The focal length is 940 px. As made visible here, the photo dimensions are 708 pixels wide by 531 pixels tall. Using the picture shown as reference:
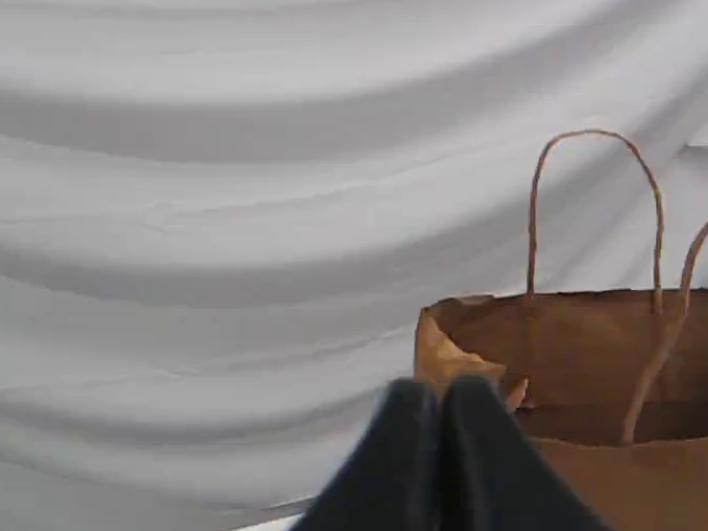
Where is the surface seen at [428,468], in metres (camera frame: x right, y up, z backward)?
(0.007, -0.020, -0.095)

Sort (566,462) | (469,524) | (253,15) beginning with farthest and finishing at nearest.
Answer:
(253,15), (566,462), (469,524)

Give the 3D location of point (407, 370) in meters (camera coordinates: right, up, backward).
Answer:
(0.087, -0.172, -1.542)

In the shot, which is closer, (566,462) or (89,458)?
(566,462)

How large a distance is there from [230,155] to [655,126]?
2.321ft

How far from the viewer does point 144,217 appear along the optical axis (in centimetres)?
134.3

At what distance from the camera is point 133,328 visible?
54.71 inches

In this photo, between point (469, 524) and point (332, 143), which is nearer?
point (469, 524)

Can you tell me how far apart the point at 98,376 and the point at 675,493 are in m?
1.166

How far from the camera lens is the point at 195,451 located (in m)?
1.482

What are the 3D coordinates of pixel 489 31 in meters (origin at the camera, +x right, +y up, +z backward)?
(0.203, 0.351, -1.386)

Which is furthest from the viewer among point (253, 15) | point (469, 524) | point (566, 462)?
point (253, 15)

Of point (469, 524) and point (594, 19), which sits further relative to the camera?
point (594, 19)

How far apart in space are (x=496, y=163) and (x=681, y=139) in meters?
0.371

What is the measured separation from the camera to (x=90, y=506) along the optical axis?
4.788 ft

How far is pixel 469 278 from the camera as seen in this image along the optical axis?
1.522m

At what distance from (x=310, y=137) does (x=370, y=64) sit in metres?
0.138

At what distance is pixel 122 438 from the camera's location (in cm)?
143.7

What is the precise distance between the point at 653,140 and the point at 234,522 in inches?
36.68

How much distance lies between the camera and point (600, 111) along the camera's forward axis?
148.8 centimetres

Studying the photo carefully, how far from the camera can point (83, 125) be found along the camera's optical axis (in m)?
1.287

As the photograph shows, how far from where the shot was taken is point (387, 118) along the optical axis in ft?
4.547

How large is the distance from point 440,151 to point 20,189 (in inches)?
23.53
